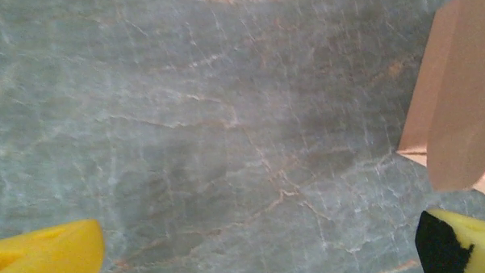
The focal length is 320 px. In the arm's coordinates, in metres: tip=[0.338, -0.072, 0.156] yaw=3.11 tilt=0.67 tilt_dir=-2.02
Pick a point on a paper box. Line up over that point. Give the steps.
Paper box: pixel (460, 131)
Where the gripper would land: (199, 187)
Error right in the image: about 0.139 m
Error up in the image: about 0.034 m
Image right, in the arm's axes = (cos(yaw), sin(yaw)) = (cos(3.11), sin(3.11)) = (-1.000, 0.032)
Image up, in the arm's axes = (-sin(yaw), cos(yaw)) = (-0.032, -1.000)
Move = error right * image right + error up * image up = 0.139 * (-1.000, 0.032) + 0.034 * (-0.032, -1.000) = (-0.140, -0.030) m
Target = tip + move = (0.338, -0.072) + (-0.140, -0.030) = (0.198, -0.102) m
Length of the move = sqrt((-0.140)^2 + (-0.030)^2) = 0.143 m
Lined up to begin with (within 0.02 m)? 0.143 >= 0.02, so no
